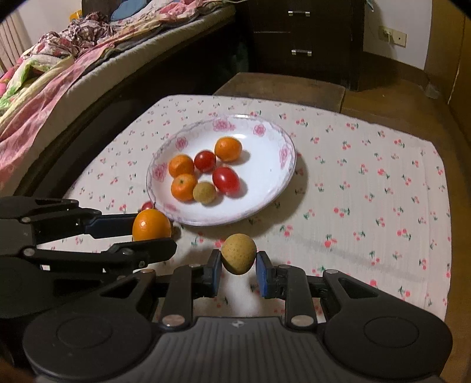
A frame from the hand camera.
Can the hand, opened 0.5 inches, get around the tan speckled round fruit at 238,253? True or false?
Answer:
False.
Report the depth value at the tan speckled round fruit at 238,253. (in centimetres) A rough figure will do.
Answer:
14 centimetres.
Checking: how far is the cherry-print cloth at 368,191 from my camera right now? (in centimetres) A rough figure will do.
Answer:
23 centimetres.
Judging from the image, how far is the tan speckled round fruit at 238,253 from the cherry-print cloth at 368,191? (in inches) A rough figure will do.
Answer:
7 inches.
